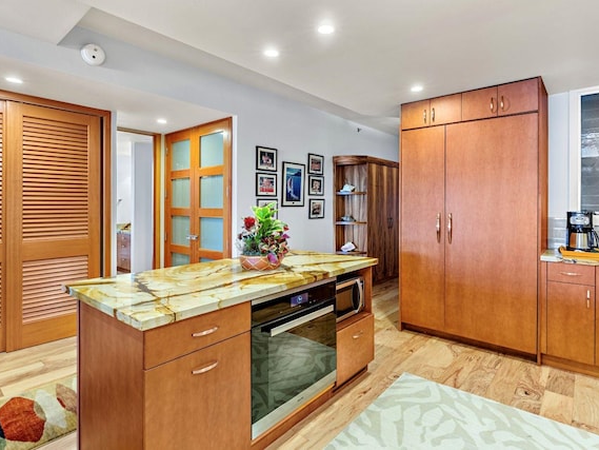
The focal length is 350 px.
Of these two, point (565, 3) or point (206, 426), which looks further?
point (565, 3)

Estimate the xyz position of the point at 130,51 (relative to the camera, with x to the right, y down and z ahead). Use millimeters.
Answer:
(-1415, -1453, 3001)

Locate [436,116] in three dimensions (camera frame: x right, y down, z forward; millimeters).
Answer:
(1303, -1031, 3327)

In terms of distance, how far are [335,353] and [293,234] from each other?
2480 millimetres

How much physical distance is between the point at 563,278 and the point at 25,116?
4.66 meters

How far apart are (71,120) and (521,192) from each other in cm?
408

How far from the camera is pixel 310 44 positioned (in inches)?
92.5

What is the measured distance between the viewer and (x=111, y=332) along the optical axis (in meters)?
1.51

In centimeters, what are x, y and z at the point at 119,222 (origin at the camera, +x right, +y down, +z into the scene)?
(-413, -5, 826)

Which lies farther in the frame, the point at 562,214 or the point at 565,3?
the point at 562,214

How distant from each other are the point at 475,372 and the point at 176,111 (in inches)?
143

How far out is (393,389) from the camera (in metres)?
2.46

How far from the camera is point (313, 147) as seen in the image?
4.89m

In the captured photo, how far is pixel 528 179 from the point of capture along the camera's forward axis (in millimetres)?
2828

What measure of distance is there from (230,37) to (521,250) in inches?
108

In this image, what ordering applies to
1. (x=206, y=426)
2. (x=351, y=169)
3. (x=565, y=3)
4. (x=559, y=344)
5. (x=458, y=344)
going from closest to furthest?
(x=206, y=426)
(x=565, y=3)
(x=559, y=344)
(x=458, y=344)
(x=351, y=169)

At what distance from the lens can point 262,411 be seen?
1798 mm

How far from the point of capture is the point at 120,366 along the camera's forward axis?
57.2 inches

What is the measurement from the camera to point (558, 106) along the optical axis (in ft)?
10.4

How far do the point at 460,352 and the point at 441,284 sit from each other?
0.62 meters

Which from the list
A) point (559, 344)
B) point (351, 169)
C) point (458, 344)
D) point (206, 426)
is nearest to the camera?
point (206, 426)

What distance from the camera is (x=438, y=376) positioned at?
2.66 meters
